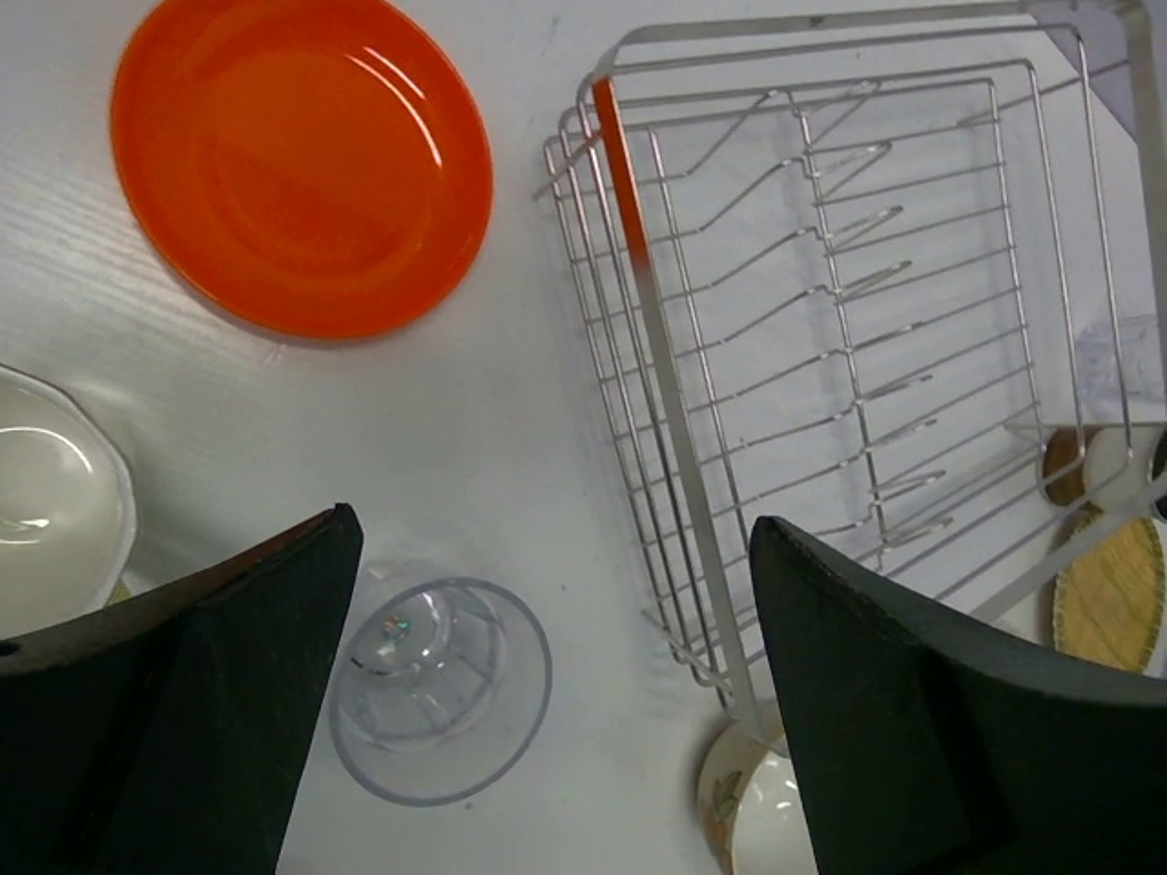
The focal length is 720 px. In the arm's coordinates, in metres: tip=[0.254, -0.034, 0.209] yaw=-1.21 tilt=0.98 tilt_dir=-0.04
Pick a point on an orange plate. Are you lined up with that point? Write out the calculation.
Orange plate: pixel (301, 164)
Spot straight below the gripper: (349, 476)
Offset right in the image: about -0.024 m
Offset up in the image: about 0.135 m
Image right, in the arm's axes = (cos(yaw), sin(yaw)) = (cos(-1.21), sin(-1.21)) = (0.353, -0.936)
Image up, in the arm's axes = (-sin(yaw), cos(yaw)) = (0.936, 0.353)
Move = offset right * image right + offset up * image up = -0.024 * (0.353, -0.936) + 0.135 * (0.936, 0.353) = (0.118, 0.070) m
Goal = tip + move = (0.254, -0.034) + (0.118, 0.070) = (0.372, 0.036) m
Length of the move = sqrt(0.118^2 + 0.070^2) = 0.137 m
Lined up (within 0.02 m)? 0.137 >= 0.02, so no
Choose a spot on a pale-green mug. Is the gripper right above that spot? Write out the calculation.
Pale-green mug: pixel (51, 502)
Spot straight below the gripper: (349, 476)
Offset right in the image: about -0.112 m
Offset up in the image: about -0.008 m
Image right, in the arm's axes = (cos(yaw), sin(yaw)) = (cos(-1.21), sin(-1.21)) = (0.353, -0.936)
Image up, in the arm's axes = (-sin(yaw), cos(yaw)) = (0.936, 0.353)
Move = offset right * image right + offset up * image up = -0.112 * (0.353, -0.936) + (-0.008) * (0.936, 0.353) = (-0.047, 0.102) m
Goal = tip + move = (0.254, -0.034) + (-0.047, 0.102) = (0.207, 0.068) m
Length of the move = sqrt((-0.047)^2 + 0.102^2) = 0.112 m
Lined up (within 0.02 m)? 0.112 >= 0.02, so no
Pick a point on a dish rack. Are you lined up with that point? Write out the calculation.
Dish rack: pixel (857, 310)
Spot straight below the gripper: (349, 476)
Offset right in the image: about 0.323 m
Offset up in the image: about 0.106 m
Image right, in the arm's axes = (cos(yaw), sin(yaw)) = (cos(-1.21), sin(-1.21)) = (0.353, -0.936)
Image up, in the arm's axes = (-sin(yaw), cos(yaw)) = (0.936, 0.353)
Move = offset right * image right + offset up * image up = 0.323 * (0.353, -0.936) + 0.106 * (0.936, 0.353) = (0.213, -0.265) m
Goal = tip + move = (0.254, -0.034) + (0.213, -0.265) = (0.467, -0.299) m
Length of the move = sqrt(0.213^2 + (-0.265)^2) = 0.340 m
Lined up (within 0.02 m)? 0.340 >= 0.02, so no
